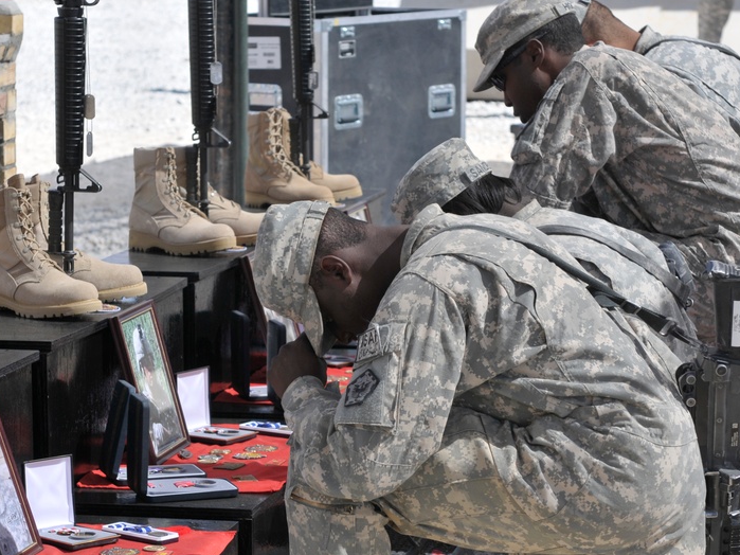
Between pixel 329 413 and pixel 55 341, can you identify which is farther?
pixel 55 341

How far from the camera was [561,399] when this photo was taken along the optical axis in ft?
15.1

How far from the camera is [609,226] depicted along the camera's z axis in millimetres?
5478

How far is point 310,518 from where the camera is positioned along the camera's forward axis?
15.8 ft

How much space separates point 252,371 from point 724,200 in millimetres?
1976

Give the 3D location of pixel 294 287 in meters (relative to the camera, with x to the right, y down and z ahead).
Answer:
(-0.13, 0.02, 4.69)

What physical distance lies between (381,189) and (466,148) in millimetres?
5350

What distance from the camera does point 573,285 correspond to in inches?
182

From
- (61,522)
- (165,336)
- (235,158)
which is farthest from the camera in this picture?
(235,158)

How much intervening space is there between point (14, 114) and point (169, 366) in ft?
9.63

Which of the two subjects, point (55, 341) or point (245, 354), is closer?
point (55, 341)

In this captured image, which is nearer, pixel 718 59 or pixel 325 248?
pixel 325 248

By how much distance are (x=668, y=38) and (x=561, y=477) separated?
309 cm

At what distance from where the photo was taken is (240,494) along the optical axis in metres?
6.11

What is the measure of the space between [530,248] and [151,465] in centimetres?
209

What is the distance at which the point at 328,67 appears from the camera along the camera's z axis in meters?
11.8

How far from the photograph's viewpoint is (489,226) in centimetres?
466

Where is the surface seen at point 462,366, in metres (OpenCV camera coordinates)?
(0.15, 0.15, 4.52)

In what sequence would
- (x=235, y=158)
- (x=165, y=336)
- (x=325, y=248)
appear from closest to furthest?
(x=325, y=248) → (x=165, y=336) → (x=235, y=158)

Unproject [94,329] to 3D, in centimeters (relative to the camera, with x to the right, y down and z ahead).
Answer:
(-64, 12, 639)

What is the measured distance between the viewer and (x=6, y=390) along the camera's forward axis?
225 inches

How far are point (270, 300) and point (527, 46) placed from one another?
2.38m

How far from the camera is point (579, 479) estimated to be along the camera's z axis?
4583mm
